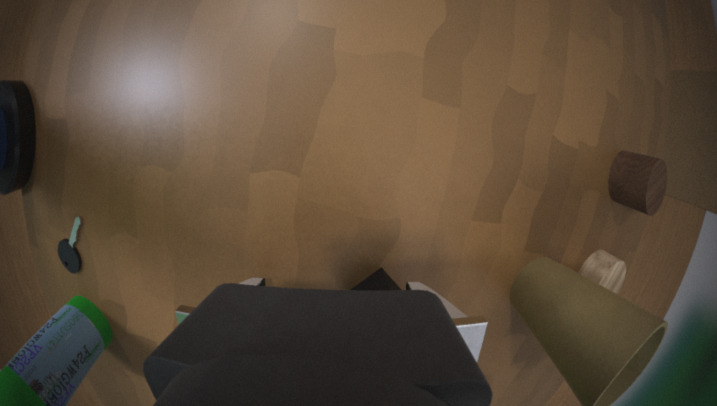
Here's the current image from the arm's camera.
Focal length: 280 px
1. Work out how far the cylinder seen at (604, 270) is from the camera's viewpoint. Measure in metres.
The depth is 0.165 metres.
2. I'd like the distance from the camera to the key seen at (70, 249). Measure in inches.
Depth: 5.0 inches.
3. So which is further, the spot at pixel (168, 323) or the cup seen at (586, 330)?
Looks like the spot at pixel (168, 323).
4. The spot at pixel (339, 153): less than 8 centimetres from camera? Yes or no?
No
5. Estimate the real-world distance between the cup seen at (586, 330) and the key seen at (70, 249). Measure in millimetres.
Just about 329 millimetres.
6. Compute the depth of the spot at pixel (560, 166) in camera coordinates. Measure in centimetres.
I'd say 15.8 centimetres.
